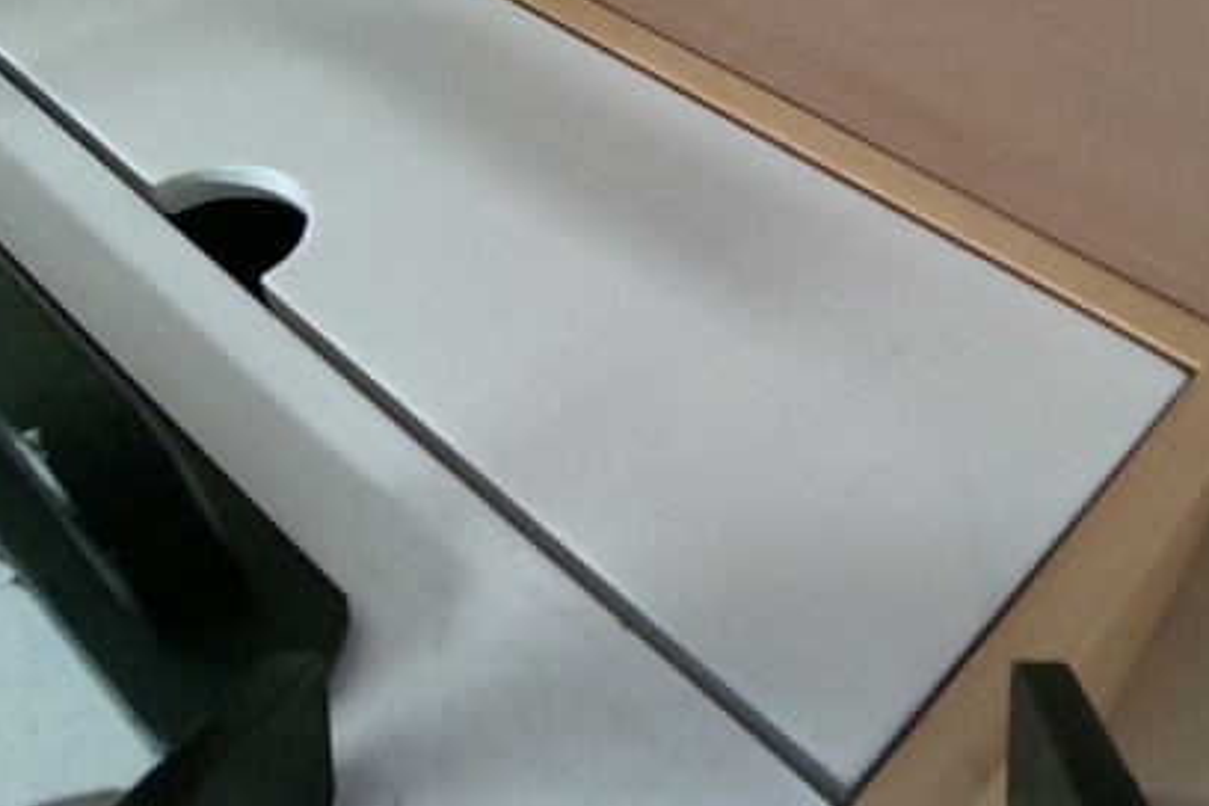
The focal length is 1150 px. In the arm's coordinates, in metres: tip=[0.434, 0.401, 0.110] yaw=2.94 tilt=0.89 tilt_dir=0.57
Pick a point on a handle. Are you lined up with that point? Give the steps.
Handle: pixel (42, 443)
Where the gripper would land if lowered straight down: (1060, 302)
Error right in the picture ≈ -0.072 m
Error up in the picture ≈ 0.036 m (measured in the arm's xy plane; from this camera angle, the point appears below the landing spot)
Picture right, in the arm's axes = (cos(yaw), sin(yaw)) = (cos(2.94), sin(2.94)) = (-0.980, 0.200)
Picture up, in the arm's axes = (-sin(yaw), cos(yaw)) = (-0.200, -0.980)
Move = error right × picture right + error up × picture up = -0.072 × (-0.980, 0.200) + 0.036 × (-0.200, -0.980) = (0.063, -0.050) m
Goal = tip + move = (0.434, 0.401) + (0.063, -0.050) = (0.497, 0.351) m
Distance to move = √(0.063² + (-0.050)²) = 0.080 m
Lined up (within 0.02 m)? 0.080 ≥ 0.02, so no
